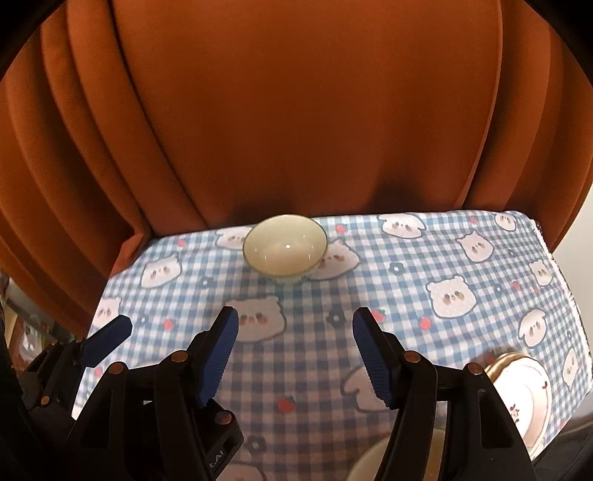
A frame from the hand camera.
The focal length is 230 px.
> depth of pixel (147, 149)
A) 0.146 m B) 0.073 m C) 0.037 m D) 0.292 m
D
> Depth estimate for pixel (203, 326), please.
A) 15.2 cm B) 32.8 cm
B
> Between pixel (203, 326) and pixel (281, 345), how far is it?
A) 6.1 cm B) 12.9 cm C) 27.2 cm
B
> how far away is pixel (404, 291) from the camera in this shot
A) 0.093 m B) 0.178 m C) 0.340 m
C
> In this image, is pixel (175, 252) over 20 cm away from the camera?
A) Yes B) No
A
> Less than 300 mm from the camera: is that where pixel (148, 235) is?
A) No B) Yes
A
